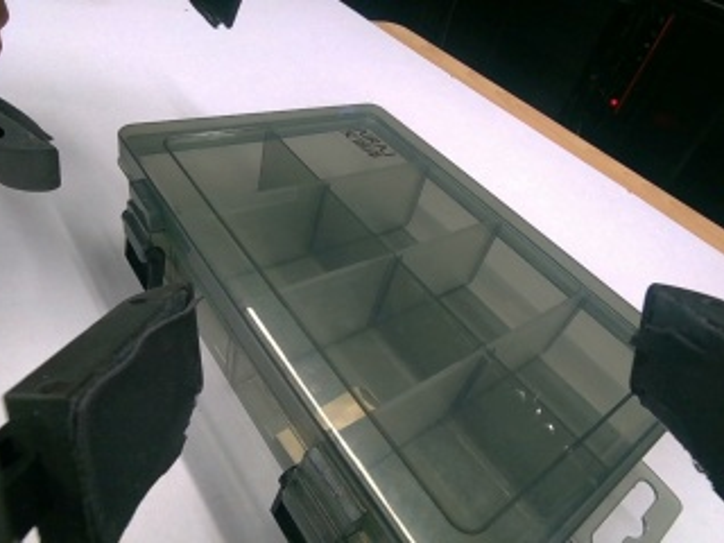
<question>Less than 29 centimetres from the camera: is that where the point at (16, 311) is? Reply YES or NO.</question>
<answer>YES</answer>
<question>Could you estimate how far the point at (489, 222) is from the camera? (Unit: cm)</question>
<answer>21.4 centimetres</answer>
<question>From the camera's point of view, is the point at (412, 96) more than 20 centimetres away? Reply YES or NO.</question>
<answer>YES</answer>
<question>Determine whether the point at (281, 338) is positioned at a distance of less than 6 centimetres from the camera. Reply YES or NO.</question>
<answer>NO</answer>
<question>hey which is further back, the point at (340, 125) or the point at (161, 59)</question>
<answer>the point at (161, 59)</answer>
<question>How long would a straight line from the point at (161, 59) to the point at (625, 286) be? (Unit: cm)</question>
<answer>33.8 centimetres</answer>
